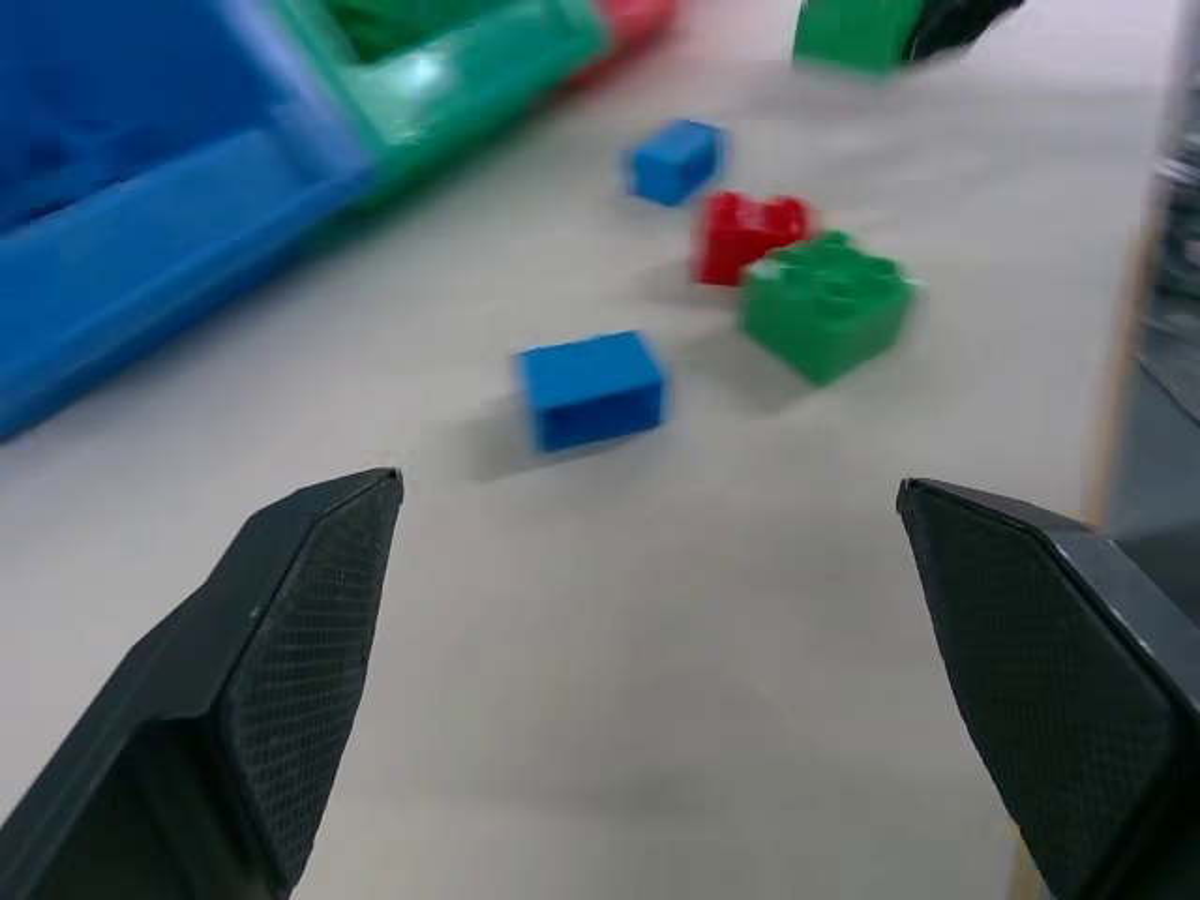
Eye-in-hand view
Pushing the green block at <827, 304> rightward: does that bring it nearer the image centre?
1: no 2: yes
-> 1
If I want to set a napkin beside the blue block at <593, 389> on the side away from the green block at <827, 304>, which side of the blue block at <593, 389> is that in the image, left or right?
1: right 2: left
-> 2
